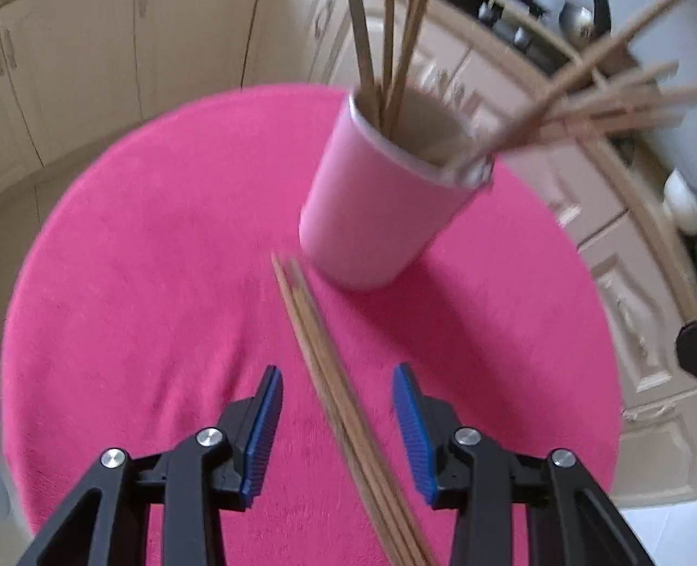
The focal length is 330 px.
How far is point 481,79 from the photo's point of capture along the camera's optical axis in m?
0.500

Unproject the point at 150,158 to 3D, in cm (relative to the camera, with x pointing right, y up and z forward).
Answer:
(-14.6, 9.4, 20.3)

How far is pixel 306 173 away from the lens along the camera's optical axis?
9.57 inches

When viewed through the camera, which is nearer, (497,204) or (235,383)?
(235,383)

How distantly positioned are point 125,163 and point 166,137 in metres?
0.041

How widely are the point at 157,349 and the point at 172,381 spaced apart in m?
0.019

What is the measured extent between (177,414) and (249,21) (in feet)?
4.157

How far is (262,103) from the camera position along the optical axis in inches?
10.54

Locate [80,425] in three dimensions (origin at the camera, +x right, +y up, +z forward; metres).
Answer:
(-0.138, -0.073, 0.119)

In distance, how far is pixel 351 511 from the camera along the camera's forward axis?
0.149m

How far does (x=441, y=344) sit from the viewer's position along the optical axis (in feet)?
0.705

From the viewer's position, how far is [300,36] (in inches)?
30.76

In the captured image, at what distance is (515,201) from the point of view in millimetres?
330

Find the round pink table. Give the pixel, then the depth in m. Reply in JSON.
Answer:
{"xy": [144, 252], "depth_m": 0.173}

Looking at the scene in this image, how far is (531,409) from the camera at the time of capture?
0.217m

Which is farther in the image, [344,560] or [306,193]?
[306,193]

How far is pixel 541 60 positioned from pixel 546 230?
0.466 m

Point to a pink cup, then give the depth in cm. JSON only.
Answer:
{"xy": [381, 210], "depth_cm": 15.2}

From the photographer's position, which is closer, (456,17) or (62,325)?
(62,325)
